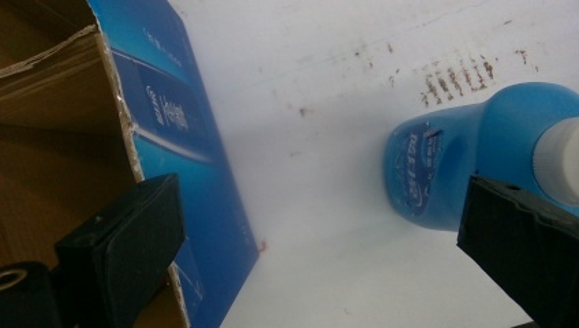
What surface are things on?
A white, marked surface
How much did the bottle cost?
I can't tell the bottle's price from the photo.
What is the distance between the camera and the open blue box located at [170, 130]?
17.0 cm
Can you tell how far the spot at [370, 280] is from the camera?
28.4 cm
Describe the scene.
An open cardboard box with a blue printed outside is on the left, and a blue bottle with a white cap is on the right. They are on a white surface with some dark marks. Two black gripper fingers reach in from the left and right edges.
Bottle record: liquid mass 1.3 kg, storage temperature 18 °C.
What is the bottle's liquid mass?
The bottle's liquid mass is 1.3 kg.
